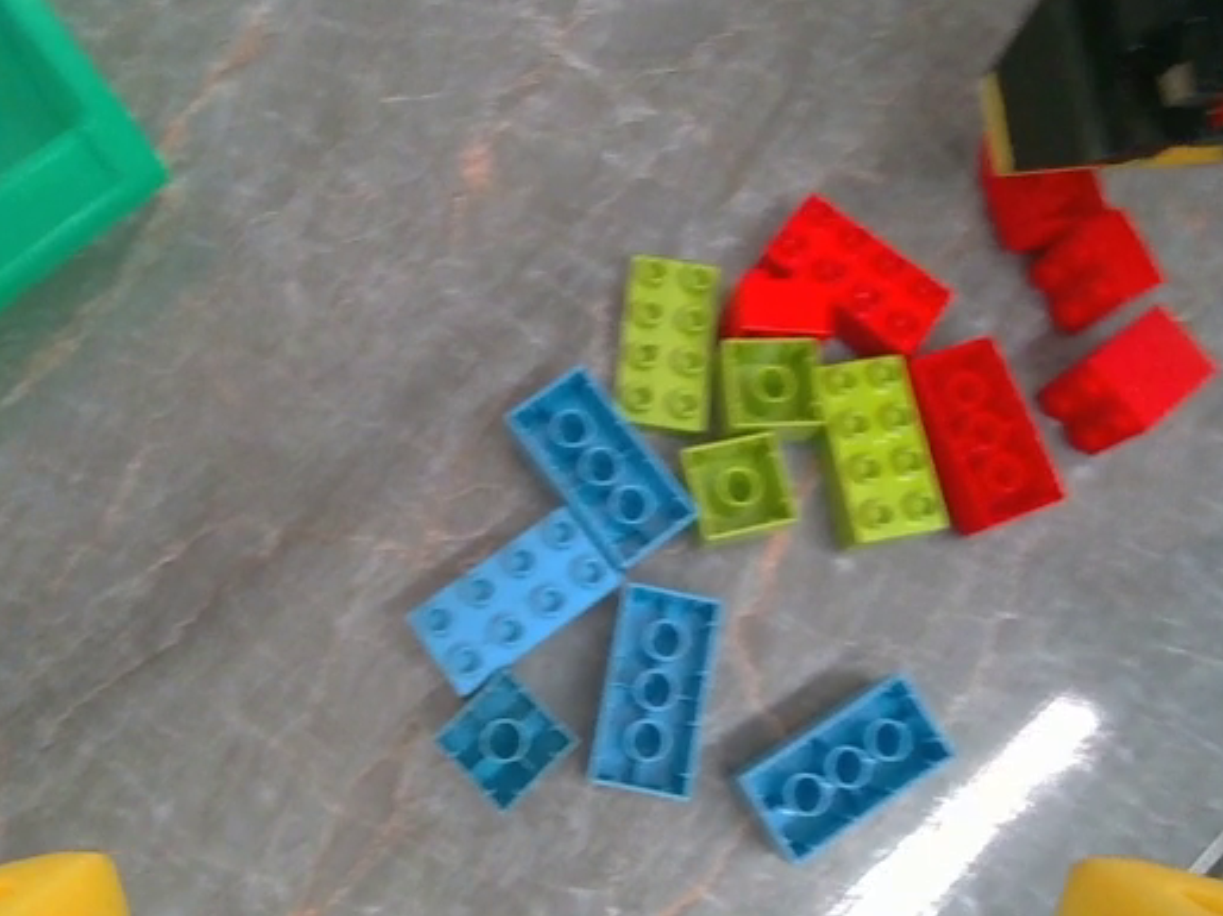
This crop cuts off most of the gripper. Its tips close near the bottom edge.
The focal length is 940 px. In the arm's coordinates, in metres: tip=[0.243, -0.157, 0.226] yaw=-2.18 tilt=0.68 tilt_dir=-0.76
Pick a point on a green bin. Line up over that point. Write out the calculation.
Green bin: pixel (17, 217)
Spot straight below the gripper: (519, 805)
Gap right in the picture ~ -0.158 m
Gap up in the picture ~ 0.180 m
Picture right, in the arm's axes = (cos(yaw), sin(yaw)) = (cos(-2.18), sin(-2.18)) = (-0.572, -0.820)
Picture up, in the arm's axes = (-sin(yaw), cos(yaw)) = (0.820, -0.572)
Move = gap right * picture right + gap up * picture up = -0.158 * (-0.572, -0.820) + 0.180 * (0.820, -0.572) = (0.238, 0.027) m
New position = tip + move = (0.243, -0.157) + (0.238, 0.027) = (0.481, -0.130) m
Length of the move = sqrt(0.238**2 + 0.027**2) = 0.240 m
Lined up already (within 0.02 m)? 0.240 >= 0.02, so no
